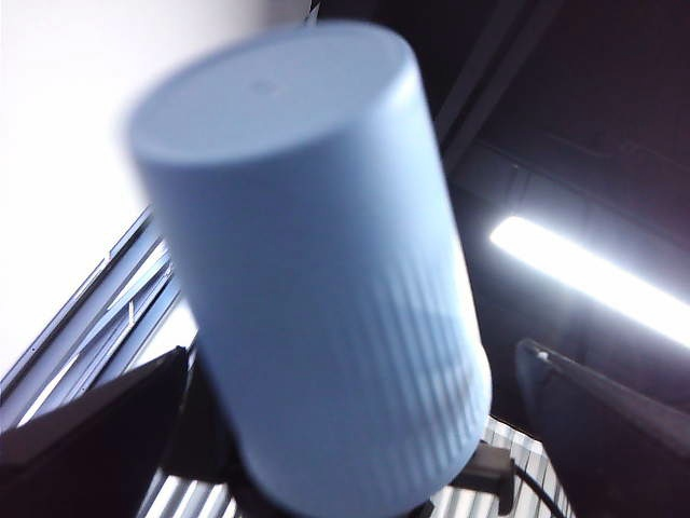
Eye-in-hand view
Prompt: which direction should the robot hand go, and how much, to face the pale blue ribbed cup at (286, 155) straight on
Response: 1.1 cm to the left and 5.9 cm up

